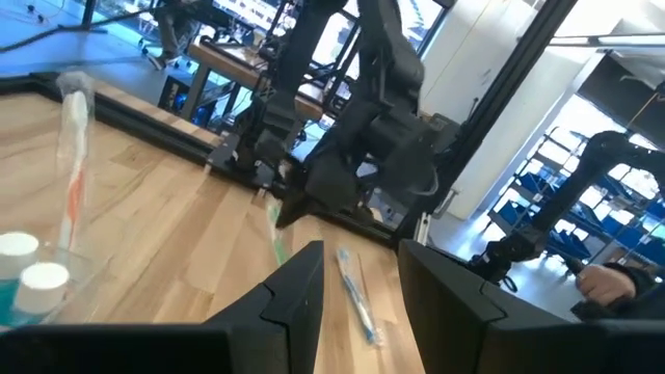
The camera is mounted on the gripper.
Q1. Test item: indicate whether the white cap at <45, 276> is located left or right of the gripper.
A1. I'd say left.

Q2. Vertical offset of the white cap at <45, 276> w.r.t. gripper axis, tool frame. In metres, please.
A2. Approximately 0.060 meters down.

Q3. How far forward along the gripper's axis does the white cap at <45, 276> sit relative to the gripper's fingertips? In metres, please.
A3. 0.071 meters ahead.

